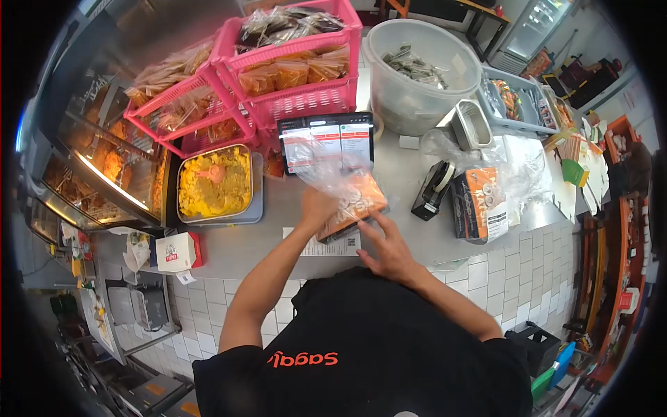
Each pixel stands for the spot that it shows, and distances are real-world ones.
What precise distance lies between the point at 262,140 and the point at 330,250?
394mm

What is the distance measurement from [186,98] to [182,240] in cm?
42.9

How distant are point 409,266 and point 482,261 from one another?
1365 millimetres

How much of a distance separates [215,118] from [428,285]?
2.064ft

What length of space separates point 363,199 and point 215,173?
44.0 centimetres

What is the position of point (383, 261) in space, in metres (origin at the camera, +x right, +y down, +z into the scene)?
(0.084, 0.109, 0.389)

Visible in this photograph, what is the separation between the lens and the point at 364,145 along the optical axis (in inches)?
21.93

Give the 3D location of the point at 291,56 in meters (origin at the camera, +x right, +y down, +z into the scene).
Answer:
(-0.124, -0.385, 0.451)

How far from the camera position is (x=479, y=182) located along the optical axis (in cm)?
45.5

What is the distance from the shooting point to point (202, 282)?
4.618 ft

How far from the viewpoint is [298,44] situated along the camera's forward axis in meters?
0.32

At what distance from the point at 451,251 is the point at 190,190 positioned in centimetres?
83.8

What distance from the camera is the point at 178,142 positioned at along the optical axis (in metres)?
0.61

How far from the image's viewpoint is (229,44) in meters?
0.33

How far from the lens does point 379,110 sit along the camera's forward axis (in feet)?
1.92

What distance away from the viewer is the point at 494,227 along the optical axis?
428 mm

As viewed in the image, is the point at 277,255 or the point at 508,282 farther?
the point at 508,282

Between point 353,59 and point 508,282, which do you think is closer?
point 353,59

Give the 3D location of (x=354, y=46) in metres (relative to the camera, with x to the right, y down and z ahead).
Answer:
(0.032, -0.313, 0.341)

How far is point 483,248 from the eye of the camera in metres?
0.55
